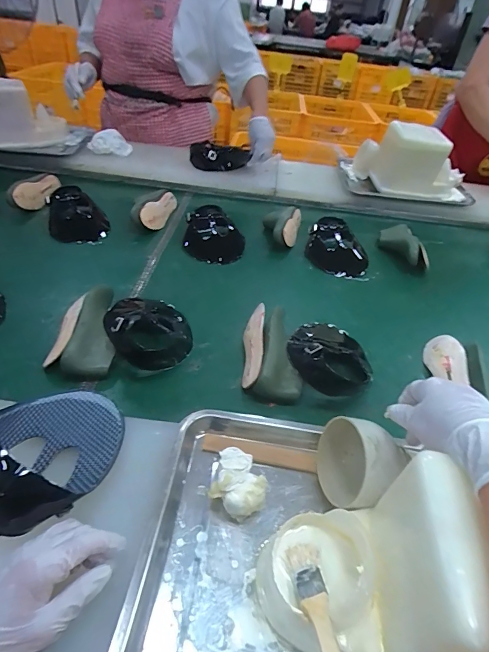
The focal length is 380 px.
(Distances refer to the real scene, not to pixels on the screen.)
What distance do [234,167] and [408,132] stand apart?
0.501 meters

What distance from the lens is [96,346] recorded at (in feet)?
1.938

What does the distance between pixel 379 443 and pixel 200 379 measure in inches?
12.39

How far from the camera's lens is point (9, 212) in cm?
100.8

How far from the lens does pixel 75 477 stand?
402mm

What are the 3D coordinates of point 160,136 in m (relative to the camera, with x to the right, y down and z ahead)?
(-0.288, -0.652, 1.297)

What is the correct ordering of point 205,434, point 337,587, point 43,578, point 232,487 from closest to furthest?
point 43,578, point 337,587, point 232,487, point 205,434

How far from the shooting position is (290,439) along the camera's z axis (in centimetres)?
46.7

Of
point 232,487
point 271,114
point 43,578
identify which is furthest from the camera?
point 271,114

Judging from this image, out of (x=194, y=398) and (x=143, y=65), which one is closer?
(x=194, y=398)

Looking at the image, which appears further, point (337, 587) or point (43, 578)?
point (337, 587)

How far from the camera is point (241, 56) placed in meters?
1.078

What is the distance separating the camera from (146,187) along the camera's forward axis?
3.891ft

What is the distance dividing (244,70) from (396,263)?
0.722 metres

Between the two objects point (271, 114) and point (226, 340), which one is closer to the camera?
point (226, 340)

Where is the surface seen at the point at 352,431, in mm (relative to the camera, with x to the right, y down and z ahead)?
(126, 123, 440)

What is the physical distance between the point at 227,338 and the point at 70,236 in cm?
50.7

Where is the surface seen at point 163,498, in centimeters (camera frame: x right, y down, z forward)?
(-8.4, 17.8, 38.9)

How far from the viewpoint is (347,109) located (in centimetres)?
241.5

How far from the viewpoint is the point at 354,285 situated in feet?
2.802

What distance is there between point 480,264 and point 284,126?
1.428m

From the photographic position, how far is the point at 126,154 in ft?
3.972

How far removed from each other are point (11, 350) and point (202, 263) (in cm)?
41.5
